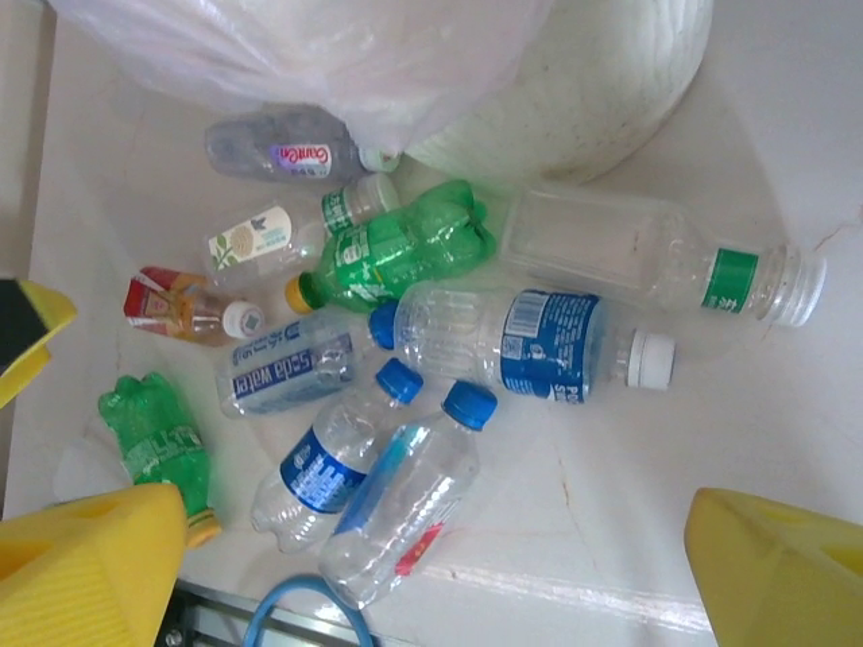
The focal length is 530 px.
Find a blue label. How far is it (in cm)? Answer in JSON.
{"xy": [316, 477], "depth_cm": 35.3}
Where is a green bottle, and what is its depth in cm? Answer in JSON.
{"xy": [436, 236], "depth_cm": 33.6}
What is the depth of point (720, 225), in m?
0.309
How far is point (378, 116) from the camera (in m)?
0.155
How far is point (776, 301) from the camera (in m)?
0.260
